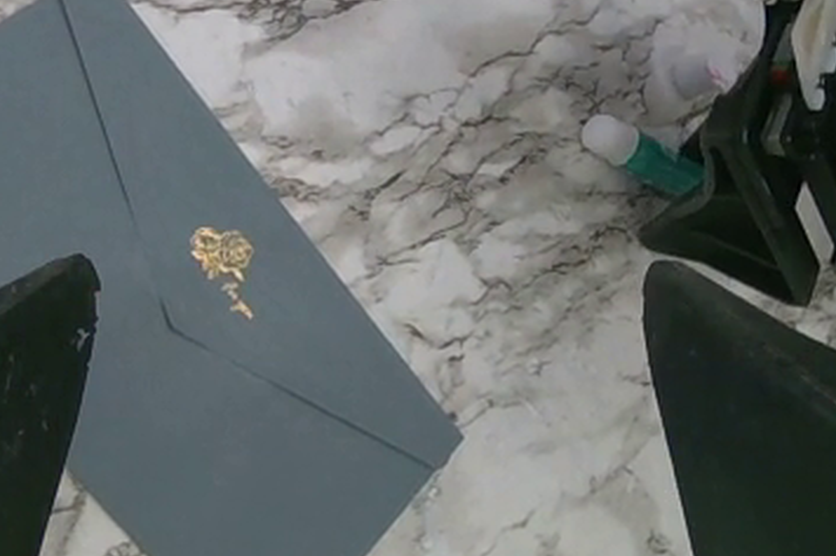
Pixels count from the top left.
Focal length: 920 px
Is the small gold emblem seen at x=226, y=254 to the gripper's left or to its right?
Left
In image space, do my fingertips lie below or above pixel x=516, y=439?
Above
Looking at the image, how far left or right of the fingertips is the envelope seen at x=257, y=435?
4.6 cm left
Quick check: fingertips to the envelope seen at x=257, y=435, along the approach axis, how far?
5.1 cm
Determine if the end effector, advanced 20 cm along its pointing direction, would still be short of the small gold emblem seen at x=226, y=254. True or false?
False
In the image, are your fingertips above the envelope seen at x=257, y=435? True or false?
True
